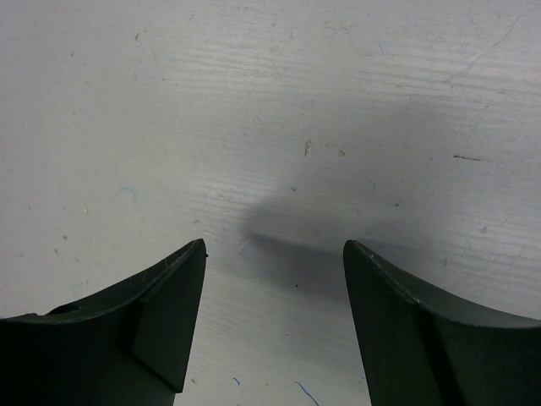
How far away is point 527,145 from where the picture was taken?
11.9cm

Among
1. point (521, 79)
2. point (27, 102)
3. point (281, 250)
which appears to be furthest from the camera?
point (27, 102)

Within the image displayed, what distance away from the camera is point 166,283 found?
98 mm

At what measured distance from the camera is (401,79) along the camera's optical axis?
0.13 meters

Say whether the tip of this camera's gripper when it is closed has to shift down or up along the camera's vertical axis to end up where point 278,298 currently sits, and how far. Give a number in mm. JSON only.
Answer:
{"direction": "down", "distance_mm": 28}

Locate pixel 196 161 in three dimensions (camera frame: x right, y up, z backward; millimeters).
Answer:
(-40, 24, -166)

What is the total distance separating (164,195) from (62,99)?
82 mm

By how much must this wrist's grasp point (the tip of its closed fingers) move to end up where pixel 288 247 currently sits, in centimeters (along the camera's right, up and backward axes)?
(0.7, -0.1, -1.2)

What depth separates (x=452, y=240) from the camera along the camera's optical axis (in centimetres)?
13.5

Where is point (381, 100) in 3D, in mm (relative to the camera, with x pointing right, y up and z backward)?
(41, 43, -132)

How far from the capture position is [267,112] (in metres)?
0.15

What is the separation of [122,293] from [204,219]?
0.09m

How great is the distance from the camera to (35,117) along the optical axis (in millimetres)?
196

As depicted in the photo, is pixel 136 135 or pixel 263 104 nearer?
pixel 263 104

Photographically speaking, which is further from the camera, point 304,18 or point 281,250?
point 281,250

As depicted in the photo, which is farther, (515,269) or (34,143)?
(34,143)

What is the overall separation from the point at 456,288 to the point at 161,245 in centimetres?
14.9

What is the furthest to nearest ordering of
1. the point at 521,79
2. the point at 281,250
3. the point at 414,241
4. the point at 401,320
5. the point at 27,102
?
the point at 27,102 > the point at 281,250 > the point at 414,241 > the point at 521,79 > the point at 401,320

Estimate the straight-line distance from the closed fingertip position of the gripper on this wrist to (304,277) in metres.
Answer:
0.03

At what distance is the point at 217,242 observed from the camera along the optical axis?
0.17m

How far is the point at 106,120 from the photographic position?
17.9cm

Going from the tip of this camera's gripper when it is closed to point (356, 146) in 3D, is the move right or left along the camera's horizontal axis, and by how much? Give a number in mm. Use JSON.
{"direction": "right", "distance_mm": 34}

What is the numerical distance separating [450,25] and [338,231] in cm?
9.0

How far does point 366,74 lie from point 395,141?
0.03 m

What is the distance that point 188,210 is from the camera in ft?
0.57

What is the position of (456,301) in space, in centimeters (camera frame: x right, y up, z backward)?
(4.4, -2.3, -8.1)

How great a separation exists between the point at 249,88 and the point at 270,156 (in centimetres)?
3.1
